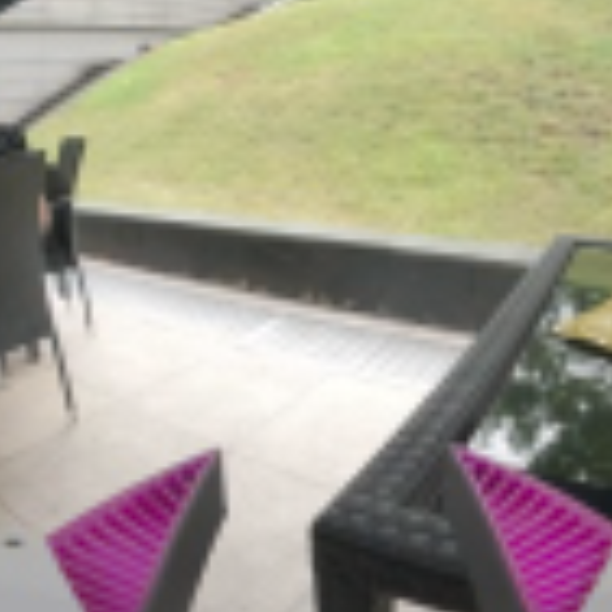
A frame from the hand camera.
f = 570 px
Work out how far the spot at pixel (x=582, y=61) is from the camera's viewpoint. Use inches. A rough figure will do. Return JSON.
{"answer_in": 135}
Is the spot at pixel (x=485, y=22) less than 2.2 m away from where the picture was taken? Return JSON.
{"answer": false}
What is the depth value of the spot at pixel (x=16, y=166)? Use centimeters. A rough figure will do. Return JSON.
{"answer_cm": 132}
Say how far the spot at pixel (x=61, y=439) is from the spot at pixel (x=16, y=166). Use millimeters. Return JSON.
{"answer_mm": 815}
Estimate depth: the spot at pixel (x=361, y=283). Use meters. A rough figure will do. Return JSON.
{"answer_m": 2.52}
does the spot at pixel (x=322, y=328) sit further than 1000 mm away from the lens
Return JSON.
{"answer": true}
